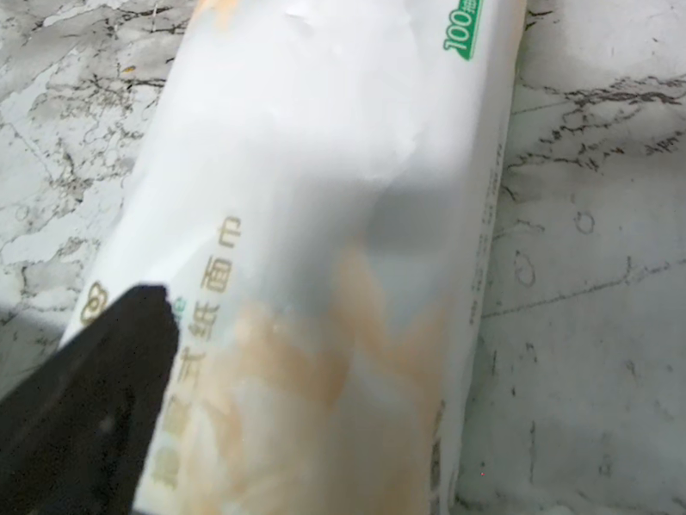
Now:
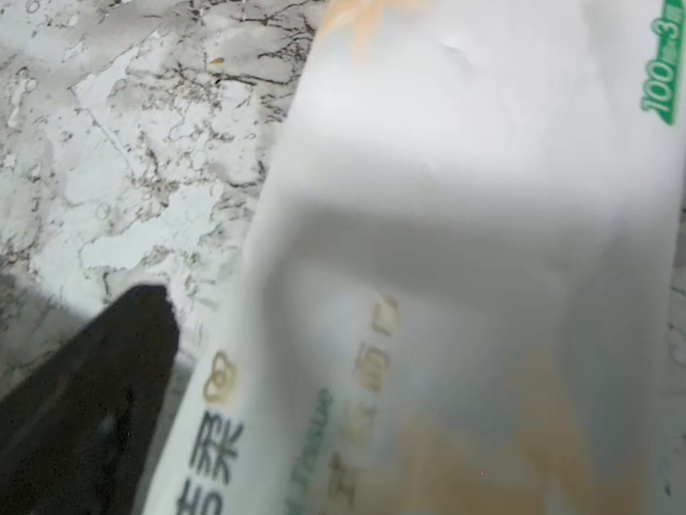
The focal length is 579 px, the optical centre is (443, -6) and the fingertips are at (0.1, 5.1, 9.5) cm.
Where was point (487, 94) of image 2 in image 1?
[321, 49]
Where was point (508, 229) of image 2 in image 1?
[331, 153]
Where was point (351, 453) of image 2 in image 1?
[198, 344]
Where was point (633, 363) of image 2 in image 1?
[428, 248]
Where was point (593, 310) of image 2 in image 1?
[396, 210]
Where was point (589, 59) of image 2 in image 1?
[403, 14]
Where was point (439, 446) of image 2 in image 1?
[268, 328]
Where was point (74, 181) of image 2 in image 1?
out of view
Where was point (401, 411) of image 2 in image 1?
[239, 304]
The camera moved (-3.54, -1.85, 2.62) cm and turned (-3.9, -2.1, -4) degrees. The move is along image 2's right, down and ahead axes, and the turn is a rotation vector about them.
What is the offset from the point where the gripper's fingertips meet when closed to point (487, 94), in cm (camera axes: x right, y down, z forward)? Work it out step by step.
In image 1: (321, 49)
Lens distortion: small
With the camera's turn undone = (321, 49) rotated by (3.9, 2.1, 4) degrees = (341, 1)
Parallax in x = 341 - 487 = -146 px
Pixels from centre = 341 - 443 = -102 px
Depth = (focal length × move right - pixels from centre × move ahead) / parallax = (579 × (-3.54) - (-102) × 2.62) / (-146) = (-2049.66 - (-267.24)) / (-146) = -1782.42 / (-146) = 12.2 cm
Right of the camera = (x - centre x) × depth / focal length = (487 - 443) × 12.2 / 579 = 0.9 cm
Down from the camera = (y - centre y) × depth / focal length = (94 - (-6)) × 12.2 / 579 = 2.1 cm
From the fingertips = (right, down, depth) - fingertips = (0.9, 2.1, 12.2) - (0.1, 5.1, 9.5) = (0.8, -3.0, 2.7) cm
Between the fingers? no
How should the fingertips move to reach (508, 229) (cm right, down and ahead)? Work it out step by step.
In image 1: (331, 153)
Lens distortion: small
With the camera's turn undone = (331, 153) rotated by (3.9, 2.1, 4) degrees = (345, 103)
Parallax in x = 345 - 508 = -163 px
Pixels from centre = 345 - 443 = -98 px
Depth = (focal length × move right - pixels from centre × move ahead) / parallax = (579 × (-3.54) - (-98) × 2.62) / (-163) = (-2049.66 - (-256.76)) / (-163) = -1792.9 / (-163) = 11.0 cm
Right of the camera ≈ 1.2 cm
Down from the camera ≈ 4.2 cm
From the fingertips = (right, down, depth) - fingertips = (1.2, 4.2, 11.0) - (0.1, 5.1, 9.5) = (1.1, -0.9, 1.5) cm
Between the fingers? no
